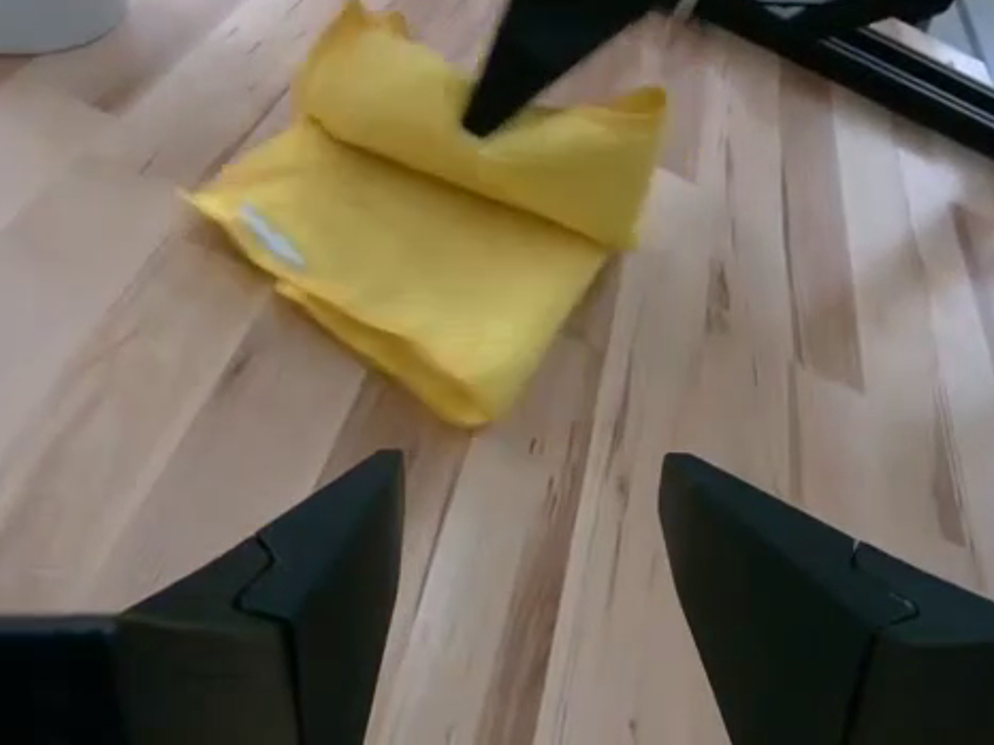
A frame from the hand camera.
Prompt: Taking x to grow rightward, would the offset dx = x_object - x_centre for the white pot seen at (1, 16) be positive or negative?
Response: negative

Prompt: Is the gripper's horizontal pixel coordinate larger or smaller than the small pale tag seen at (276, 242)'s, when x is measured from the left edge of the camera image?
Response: larger

